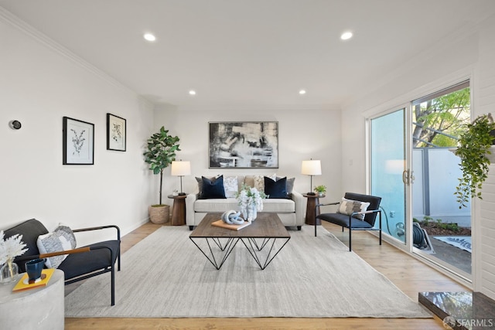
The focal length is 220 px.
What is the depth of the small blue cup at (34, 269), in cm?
147.7
